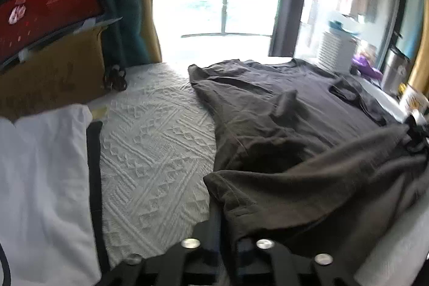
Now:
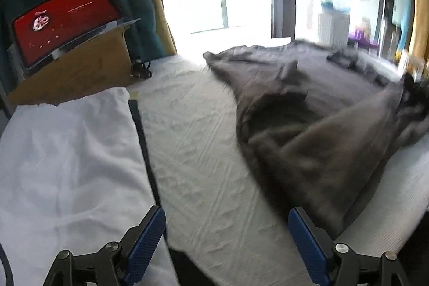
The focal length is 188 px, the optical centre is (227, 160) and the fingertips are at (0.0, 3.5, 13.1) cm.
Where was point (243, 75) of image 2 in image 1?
[231, 104]
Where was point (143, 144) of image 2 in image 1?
[98, 192]
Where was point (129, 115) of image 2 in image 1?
[84, 151]
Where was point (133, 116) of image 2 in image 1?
[89, 152]
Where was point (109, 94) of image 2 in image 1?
[68, 116]
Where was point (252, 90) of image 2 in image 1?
[238, 131]
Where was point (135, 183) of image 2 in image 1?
[81, 263]
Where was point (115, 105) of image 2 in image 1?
[70, 134]
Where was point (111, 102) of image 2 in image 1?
[68, 128]
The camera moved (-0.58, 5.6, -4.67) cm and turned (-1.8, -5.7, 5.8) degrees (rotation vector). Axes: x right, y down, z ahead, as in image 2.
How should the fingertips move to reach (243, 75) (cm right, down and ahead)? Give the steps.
Match in image 1: (231, 104)
Lens distortion: too large to triangulate
Depth ≈ 29.1 cm
Right of the camera ≈ 2.8 cm
Down from the camera ≈ -14.1 cm
From the fingertips = (right, down, depth) - fingertips = (2.8, -14.1, 29.1) - (0.0, 3.5, 13.1) = (2.8, -17.6, 16.0) cm
Between the fingers? no
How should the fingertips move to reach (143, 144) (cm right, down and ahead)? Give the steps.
Match in image 1: (98, 192)
Lens distortion: too large to triangulate
Depth ≈ 20.2 cm
Right of the camera ≈ -9.7 cm
Down from the camera ≈ -1.8 cm
From the fingertips = (right, down, depth) - fingertips = (-9.7, -1.8, 20.2) - (0.0, 3.5, 13.1) = (-9.7, -5.3, 7.1) cm
Between the fingers? no
